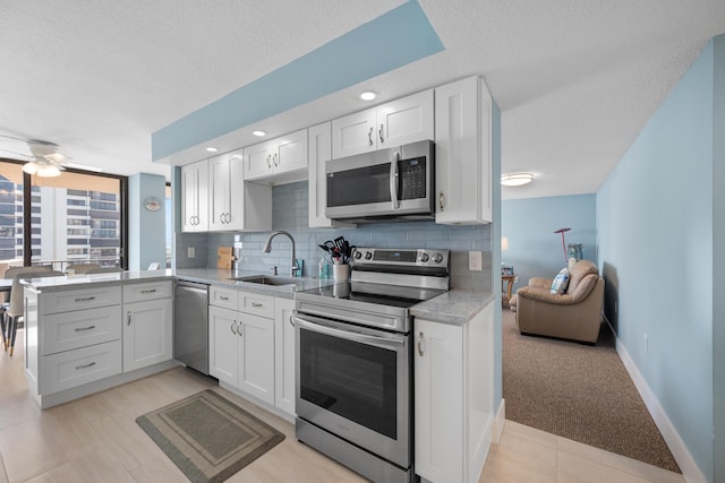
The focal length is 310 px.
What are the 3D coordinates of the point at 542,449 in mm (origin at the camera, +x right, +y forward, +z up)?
(1094, 1905, -1270)

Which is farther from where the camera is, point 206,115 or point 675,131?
point 206,115

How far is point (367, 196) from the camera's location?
6.58 feet

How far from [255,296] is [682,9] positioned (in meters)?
2.65

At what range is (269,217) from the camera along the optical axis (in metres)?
3.14

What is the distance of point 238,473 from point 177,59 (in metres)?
2.57

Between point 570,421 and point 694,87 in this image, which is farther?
point 570,421

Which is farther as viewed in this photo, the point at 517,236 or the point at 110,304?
the point at 517,236

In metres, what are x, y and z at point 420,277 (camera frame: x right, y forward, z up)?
(0.39, 2.11, -0.24)

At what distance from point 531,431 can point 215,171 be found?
3.48m

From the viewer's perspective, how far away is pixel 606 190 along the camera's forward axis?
15.6 ft

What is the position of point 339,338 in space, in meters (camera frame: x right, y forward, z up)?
(-0.13, 1.72, -0.54)

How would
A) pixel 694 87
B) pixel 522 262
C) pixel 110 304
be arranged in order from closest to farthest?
pixel 694 87 → pixel 110 304 → pixel 522 262

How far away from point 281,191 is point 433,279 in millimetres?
1831

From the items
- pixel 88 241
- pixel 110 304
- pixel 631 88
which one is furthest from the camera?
pixel 88 241

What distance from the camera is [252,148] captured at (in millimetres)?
2830

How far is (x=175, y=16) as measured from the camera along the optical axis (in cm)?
170

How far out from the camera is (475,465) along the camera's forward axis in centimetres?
154

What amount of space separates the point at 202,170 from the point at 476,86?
112 inches

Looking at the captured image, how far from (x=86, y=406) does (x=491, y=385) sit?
2.91 m

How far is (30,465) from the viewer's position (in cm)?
173

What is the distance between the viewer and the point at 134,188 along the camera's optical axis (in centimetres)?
535

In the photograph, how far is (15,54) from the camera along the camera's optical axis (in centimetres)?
201
